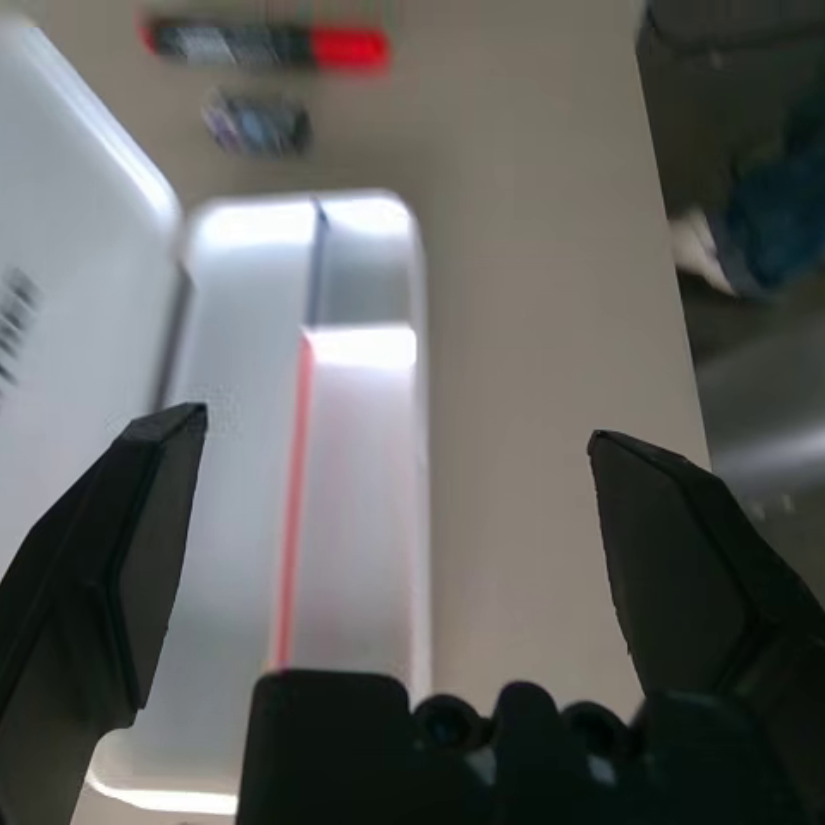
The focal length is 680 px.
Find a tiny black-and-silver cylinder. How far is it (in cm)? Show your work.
Location: (256, 122)
Edges: (204, 122), (312, 129)
Size in the image = √((312 − 204)² + (129 − 122)²) = 108 px
Physical size ≈ 4.8 cm
Distance from the camera = focal length × physical size / size in the image = 680 × 4.8 / 108 = 30.2 cm
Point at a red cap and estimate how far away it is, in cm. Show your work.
Location: (351, 48)
Edges: (311, 48), (387, 48)
Size in the image = 387 − 311 = 76 px
Physical size ≈ 3.5 cm
Distance from the camera = focal length × physical size / size in the image = 680 × 3.5 / 76 = 31.3 cm
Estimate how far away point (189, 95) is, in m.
0.33
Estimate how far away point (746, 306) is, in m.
1.14
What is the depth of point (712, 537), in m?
0.08
